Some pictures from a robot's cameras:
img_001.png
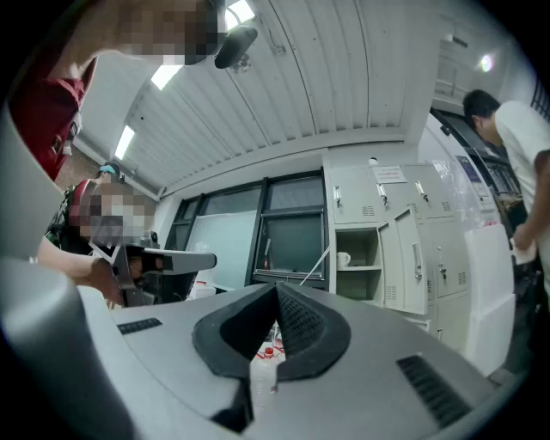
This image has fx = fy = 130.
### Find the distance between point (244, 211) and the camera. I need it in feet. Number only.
7.1

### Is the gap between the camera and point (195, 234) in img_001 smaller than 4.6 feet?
No

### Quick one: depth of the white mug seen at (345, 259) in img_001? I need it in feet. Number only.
2.2

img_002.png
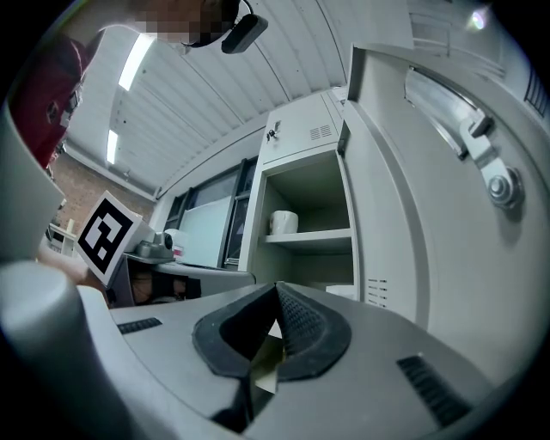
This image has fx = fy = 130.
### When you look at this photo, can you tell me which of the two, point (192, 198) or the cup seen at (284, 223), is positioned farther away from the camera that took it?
point (192, 198)

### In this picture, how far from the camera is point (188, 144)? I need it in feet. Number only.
6.5

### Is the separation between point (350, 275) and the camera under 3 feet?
Yes

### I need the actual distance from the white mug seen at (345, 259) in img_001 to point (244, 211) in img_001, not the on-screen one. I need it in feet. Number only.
5.9

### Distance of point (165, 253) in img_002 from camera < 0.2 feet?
No

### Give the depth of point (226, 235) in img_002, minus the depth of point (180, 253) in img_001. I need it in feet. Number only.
4.3

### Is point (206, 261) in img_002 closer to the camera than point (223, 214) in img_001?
Yes

